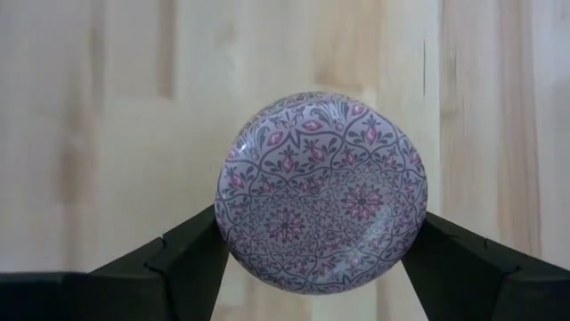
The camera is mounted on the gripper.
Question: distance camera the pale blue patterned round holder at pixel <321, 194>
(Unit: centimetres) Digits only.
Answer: 8.1

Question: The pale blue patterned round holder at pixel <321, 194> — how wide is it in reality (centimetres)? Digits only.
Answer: 6.0

